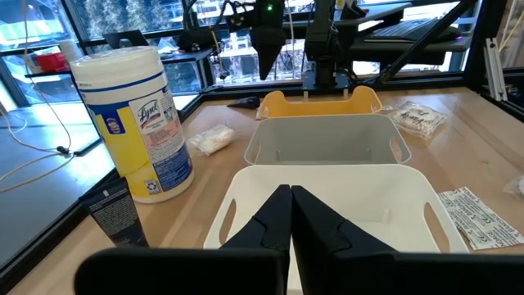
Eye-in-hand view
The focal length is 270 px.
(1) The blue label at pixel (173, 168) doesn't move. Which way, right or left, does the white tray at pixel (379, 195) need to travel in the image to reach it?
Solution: Left
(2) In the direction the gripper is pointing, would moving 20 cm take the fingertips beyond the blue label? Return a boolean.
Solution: False
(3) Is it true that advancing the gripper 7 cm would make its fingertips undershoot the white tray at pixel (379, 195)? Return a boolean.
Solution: True
